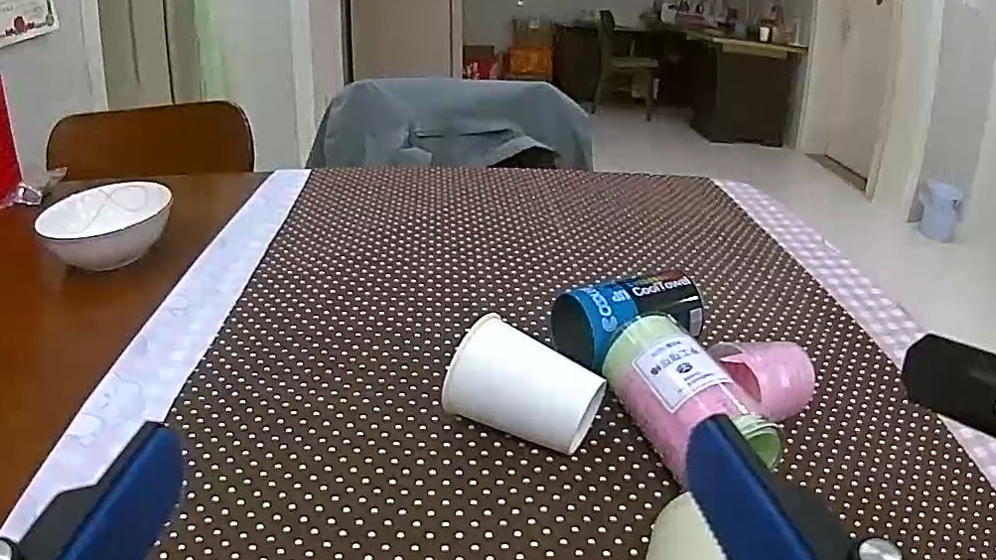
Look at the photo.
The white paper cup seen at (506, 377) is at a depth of 36.4 cm.
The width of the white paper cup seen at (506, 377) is 5.9 cm.
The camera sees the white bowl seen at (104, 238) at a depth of 57.1 cm.
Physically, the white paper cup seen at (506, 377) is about 9.3 cm in length.
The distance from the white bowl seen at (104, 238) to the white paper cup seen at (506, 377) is 44.6 cm.
